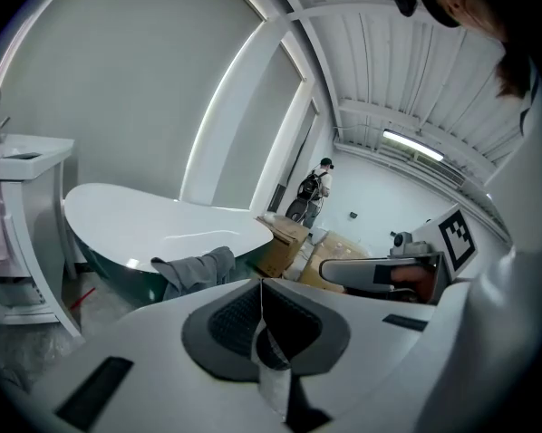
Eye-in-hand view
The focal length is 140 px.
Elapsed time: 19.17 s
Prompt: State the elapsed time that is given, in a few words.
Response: 19.17 s

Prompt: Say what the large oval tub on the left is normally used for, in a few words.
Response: taking a bath

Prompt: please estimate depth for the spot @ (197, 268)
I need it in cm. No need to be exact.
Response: 32

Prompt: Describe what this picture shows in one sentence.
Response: A wide-angle view from a gripper shows a room with a bathtub, a white sink unit, cardboard boxes and a person wearing a backpack in the background.

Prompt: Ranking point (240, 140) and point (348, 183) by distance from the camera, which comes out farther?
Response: point (348, 183)

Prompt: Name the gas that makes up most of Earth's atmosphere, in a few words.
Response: nitrogen

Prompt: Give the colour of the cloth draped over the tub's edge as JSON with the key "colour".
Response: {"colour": "grey"}

